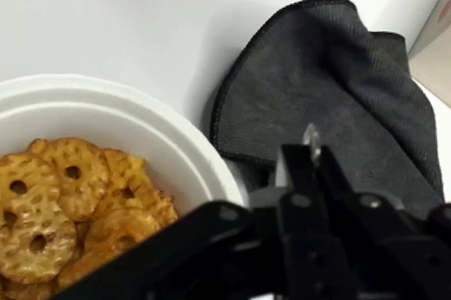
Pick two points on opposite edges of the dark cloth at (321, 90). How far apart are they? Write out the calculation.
Actual span ≈ 13.8 cm
Endpoints: (233, 64), (434, 123)
Span in pixels = √((434 - 233)² + (123 - 64)²) = 209 px
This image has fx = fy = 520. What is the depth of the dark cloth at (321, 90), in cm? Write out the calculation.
Distance from the camera = focal length · actual span / span in pixels = 520 · 13.8 / 209 = 34.3 cm
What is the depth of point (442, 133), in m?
0.416
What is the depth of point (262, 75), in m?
0.340
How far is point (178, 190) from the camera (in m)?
0.259
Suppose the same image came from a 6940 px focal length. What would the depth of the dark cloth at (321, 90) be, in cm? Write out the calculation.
Distance from the camera = focal length · actual span / span in pixels = 6940 · 13.8 / 209 = 458.2 cm
